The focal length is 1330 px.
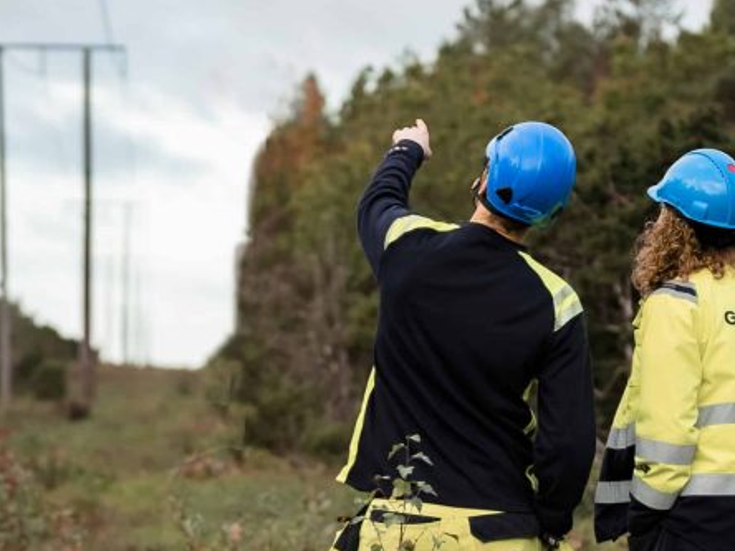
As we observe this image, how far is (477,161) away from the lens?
29.9 m

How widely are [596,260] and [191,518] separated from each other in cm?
787

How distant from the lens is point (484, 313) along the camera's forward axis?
375 centimetres

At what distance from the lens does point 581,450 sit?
146 inches

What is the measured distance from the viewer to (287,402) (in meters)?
22.7

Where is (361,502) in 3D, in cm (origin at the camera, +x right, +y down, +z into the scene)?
(-2, 78, 458)

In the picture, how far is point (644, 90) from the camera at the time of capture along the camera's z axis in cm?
3641

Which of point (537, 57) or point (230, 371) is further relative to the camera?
point (537, 57)

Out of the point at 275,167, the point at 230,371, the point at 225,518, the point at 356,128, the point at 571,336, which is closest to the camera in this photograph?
the point at 571,336

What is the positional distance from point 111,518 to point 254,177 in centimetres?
5666

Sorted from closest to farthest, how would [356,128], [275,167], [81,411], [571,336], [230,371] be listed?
[571,336] → [230,371] → [81,411] → [356,128] → [275,167]

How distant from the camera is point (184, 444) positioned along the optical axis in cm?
3124

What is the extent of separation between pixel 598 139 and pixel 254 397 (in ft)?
24.1

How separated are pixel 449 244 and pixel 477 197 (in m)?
0.21

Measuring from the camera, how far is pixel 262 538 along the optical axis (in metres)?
10.7

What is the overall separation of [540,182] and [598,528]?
1.25m

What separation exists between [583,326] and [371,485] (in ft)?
2.52

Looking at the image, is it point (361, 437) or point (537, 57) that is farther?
point (537, 57)

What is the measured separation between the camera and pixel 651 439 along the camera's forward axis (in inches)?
159

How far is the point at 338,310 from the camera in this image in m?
27.6

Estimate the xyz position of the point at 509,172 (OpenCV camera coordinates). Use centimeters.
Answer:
(40, -29, 380)

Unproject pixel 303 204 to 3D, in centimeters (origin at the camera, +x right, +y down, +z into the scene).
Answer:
(-216, -241, 4522)
